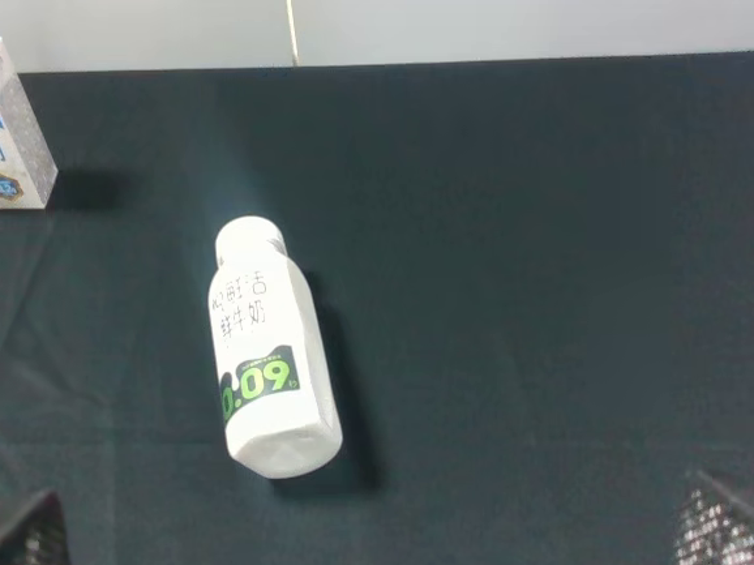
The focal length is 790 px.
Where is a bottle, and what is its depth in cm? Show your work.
Pixel: (277, 397)
Edges: (216, 358), (319, 335)
Span in pixels = √((319 − 216)² + (358 − 335)²) = 106 px
Real span ≈ 5.4 cm
Depth = focal length × real span ÷ span in pixels = 790 × 5.4 ÷ 106 = 40.2 cm
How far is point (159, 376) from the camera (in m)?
0.434
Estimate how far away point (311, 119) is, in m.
0.579
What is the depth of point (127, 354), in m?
0.446
